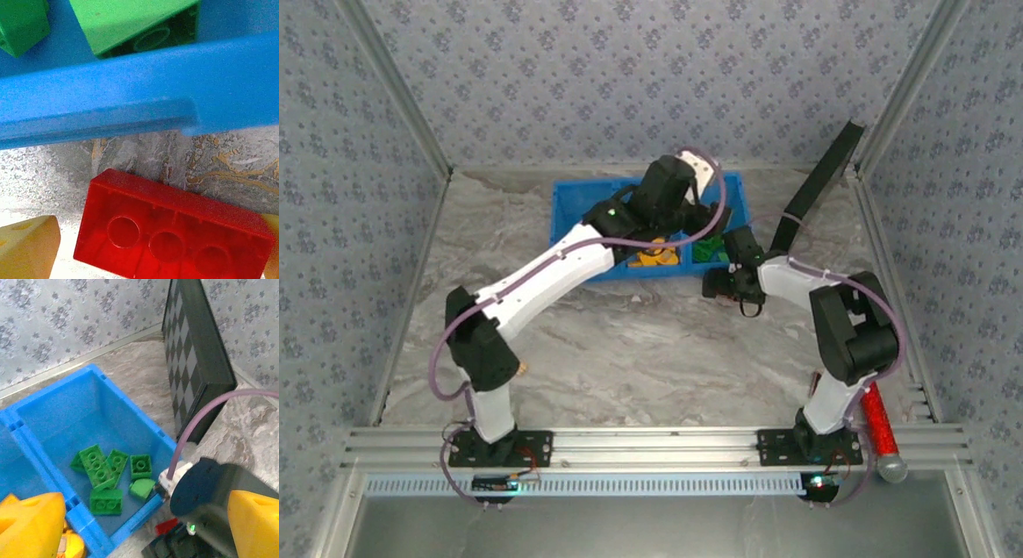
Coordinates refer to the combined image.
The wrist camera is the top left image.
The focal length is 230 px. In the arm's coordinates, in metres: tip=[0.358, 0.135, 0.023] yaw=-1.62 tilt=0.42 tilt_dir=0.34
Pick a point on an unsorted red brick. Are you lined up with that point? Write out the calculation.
Unsorted red brick: pixel (142, 200)
Spot straight below the gripper: (156, 225)
Gap right in the image ≈ -0.003 m
Gap up in the image ≈ 0.015 m
Image right, in the arm's axes = (cos(yaw), sin(yaw)) = (cos(-1.62), sin(-1.62)) = (-0.049, -0.999)
Image up, in the arm's axes = (-sin(yaw), cos(yaw)) = (0.999, -0.049)
Move = gap right * image right + gap up * image up = -0.003 * (-0.049, -0.999) + 0.015 * (0.999, -0.049) = (0.015, 0.002) m
New position = tip + move = (0.358, 0.135) + (0.015, 0.002) = (0.373, 0.137) m
Distance to move = sqrt(0.015^2 + 0.002^2) = 0.015 m
Lined up (within 0.02 m)? 0.015 < 0.02, so yes
